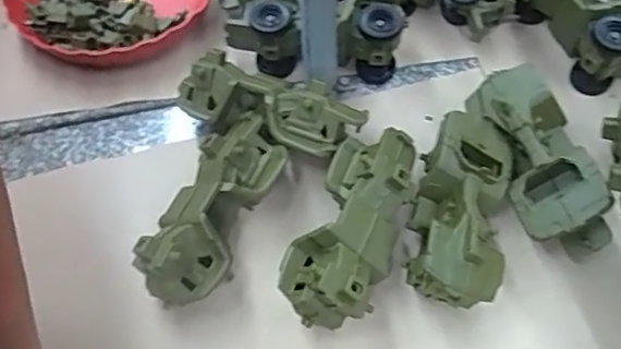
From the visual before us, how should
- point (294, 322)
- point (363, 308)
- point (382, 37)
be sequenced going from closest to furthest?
point (363, 308) < point (294, 322) < point (382, 37)

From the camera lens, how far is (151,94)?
2.323ft

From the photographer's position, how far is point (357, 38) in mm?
663

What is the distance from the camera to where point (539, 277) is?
0.578 m

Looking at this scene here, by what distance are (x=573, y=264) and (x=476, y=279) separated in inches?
4.75

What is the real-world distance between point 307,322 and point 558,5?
452 millimetres

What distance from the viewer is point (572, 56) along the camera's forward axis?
0.703 metres

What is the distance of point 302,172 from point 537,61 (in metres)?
0.301

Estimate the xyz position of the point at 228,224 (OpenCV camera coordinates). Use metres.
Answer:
(-0.078, 0.047, 0.593)

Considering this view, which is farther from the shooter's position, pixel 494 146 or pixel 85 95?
pixel 85 95

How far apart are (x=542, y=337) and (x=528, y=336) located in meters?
0.011

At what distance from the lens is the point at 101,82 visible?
0.713 metres

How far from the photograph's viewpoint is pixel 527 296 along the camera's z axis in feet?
1.861

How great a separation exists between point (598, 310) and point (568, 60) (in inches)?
11.40

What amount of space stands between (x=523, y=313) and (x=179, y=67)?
452 millimetres

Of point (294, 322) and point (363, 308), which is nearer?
point (363, 308)

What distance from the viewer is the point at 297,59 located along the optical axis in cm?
69.8

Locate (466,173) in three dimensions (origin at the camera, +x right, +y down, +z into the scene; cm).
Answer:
(14.0, 0.0, 56.5)

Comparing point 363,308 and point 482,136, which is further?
point 482,136

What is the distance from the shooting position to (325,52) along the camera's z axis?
63.0cm

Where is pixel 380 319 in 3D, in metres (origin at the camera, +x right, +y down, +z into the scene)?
(0.062, 0.127, 0.554)

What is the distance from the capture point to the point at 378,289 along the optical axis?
565 millimetres

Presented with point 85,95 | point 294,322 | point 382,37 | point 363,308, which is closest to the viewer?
point 363,308
